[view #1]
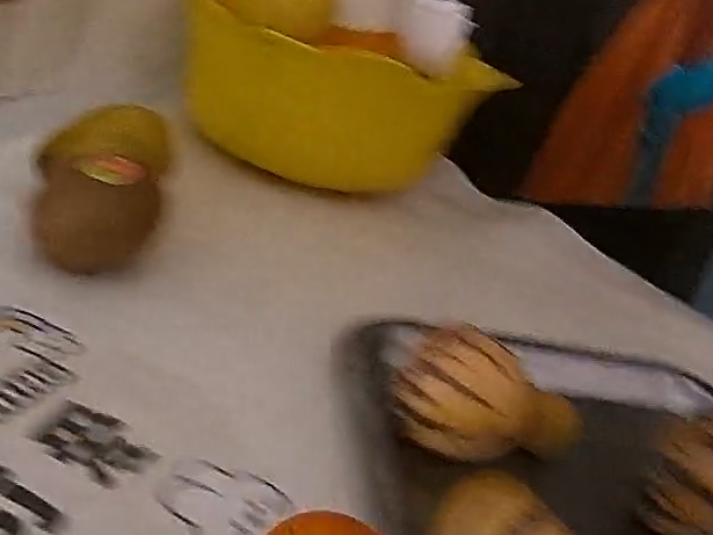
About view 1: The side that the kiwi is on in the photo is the left.
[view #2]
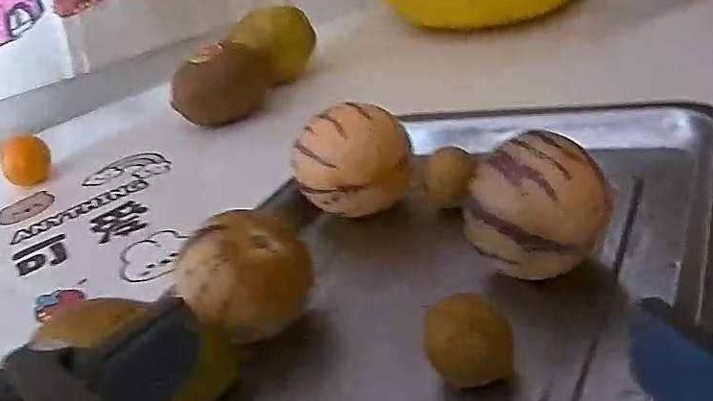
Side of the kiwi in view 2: left.
